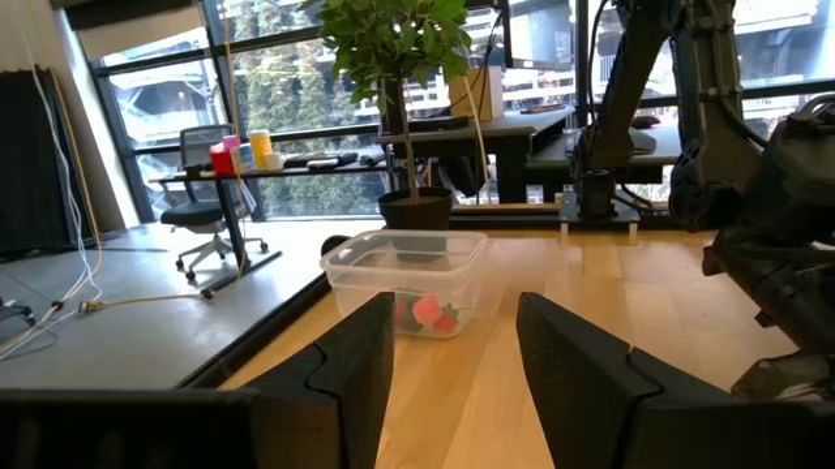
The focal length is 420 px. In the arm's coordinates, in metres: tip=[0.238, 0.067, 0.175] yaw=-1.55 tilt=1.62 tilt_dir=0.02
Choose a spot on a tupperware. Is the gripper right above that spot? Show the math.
Tupperware: pixel (406, 276)
Going straight down, the gripper lands: below the image
Offset right in the image ≈ -0.038 m
Offset up in the image ≈ 0.294 m
Image right, in the arm's axes = (cos(yaw), sin(yaw)) = (cos(-1.55), sin(-1.55)) = (0.021, -1.000)
Image up, in the arm's axes = (-sin(yaw), cos(yaw)) = (1.000, 0.021)
Move = offset right * image right + offset up * image up = -0.038 * (0.021, -1.000) + 0.294 * (1.000, 0.021) = (0.293, 0.044) m
Goal = tip + move = (0.238, 0.067) + (0.293, 0.044) = (0.531, 0.111) m
Distance to move = sqrt(0.293^2 + 0.044^2) = 0.296 m
Lined up (within 0.02 m)? 0.296 >= 0.02, so no
